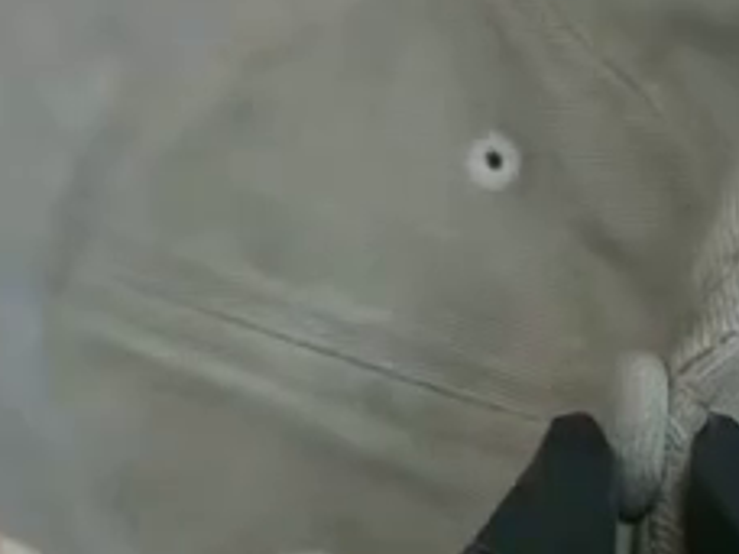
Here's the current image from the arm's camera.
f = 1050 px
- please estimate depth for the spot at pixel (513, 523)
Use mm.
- about 79 mm
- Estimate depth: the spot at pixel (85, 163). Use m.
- about 0.227 m
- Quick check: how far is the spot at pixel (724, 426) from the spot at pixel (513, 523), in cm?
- about 3.1 cm
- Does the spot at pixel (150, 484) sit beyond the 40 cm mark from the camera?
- no
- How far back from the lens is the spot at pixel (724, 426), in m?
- about 0.098 m
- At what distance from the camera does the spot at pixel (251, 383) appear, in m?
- about 0.221 m
